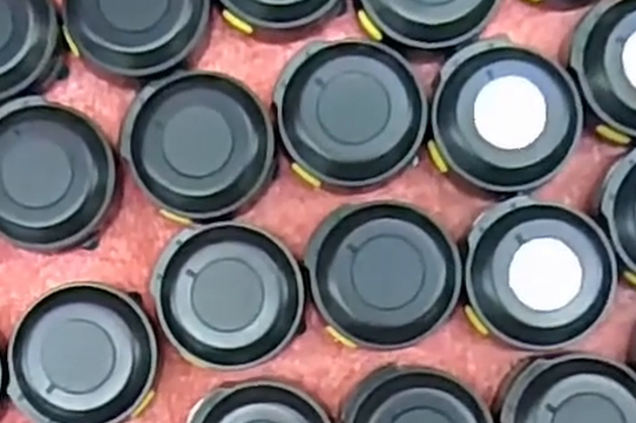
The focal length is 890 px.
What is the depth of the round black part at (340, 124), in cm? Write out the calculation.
Edges: (276, 115), (427, 115)
Real span: about 3.1 cm
Span in the image = 427 - 276 = 151 px
Depth = focal length * real span / span in the image = 890 * 3.1 / 151 = 18.3 cm
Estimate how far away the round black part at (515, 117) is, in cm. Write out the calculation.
Edges: (503, 40), (503, 196)
Real span: about 3.1 cm
Span in the image = 196 - 40 = 156 px
Depth = focal length * real span / span in the image = 890 * 3.1 / 156 = 17.7 cm
